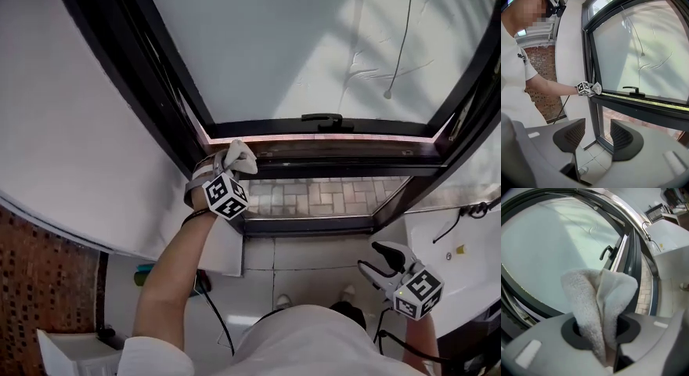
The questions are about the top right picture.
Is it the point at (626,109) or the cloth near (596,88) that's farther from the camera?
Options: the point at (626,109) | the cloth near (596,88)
the cloth near (596,88)
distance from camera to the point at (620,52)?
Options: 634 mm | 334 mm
334 mm
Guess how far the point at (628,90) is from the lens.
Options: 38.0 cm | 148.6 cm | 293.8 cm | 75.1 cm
38.0 cm
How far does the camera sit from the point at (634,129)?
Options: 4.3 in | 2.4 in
2.4 in
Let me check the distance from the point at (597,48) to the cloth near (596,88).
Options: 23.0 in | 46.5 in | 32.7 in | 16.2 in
16.2 in
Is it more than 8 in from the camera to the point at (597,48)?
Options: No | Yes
Yes
